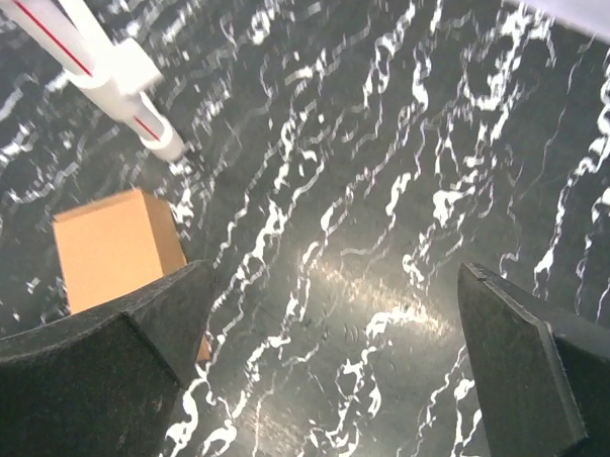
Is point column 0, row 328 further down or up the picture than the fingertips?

Down.

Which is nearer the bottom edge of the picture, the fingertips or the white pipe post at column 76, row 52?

The fingertips.

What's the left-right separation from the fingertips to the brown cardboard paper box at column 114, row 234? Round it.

23 centimeters left.

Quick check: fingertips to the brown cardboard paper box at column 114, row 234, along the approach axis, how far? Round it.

Roughly 18 centimeters.

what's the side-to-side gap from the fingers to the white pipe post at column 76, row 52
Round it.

19 centimeters left.

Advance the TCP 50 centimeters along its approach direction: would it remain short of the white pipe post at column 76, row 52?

Nope.

